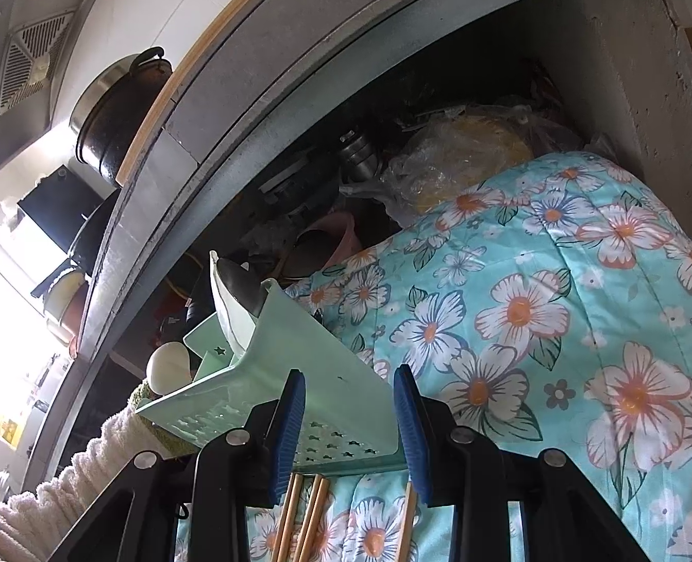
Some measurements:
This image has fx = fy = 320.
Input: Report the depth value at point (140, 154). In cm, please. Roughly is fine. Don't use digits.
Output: Twenty-six centimetres
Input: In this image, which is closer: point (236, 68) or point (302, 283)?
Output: Point (236, 68)
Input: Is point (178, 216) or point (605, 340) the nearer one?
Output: Point (605, 340)
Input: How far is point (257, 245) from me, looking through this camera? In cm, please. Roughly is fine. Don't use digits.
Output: Eighty-five centimetres
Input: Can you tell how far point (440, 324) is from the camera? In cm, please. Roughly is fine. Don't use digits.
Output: Twenty-four centimetres
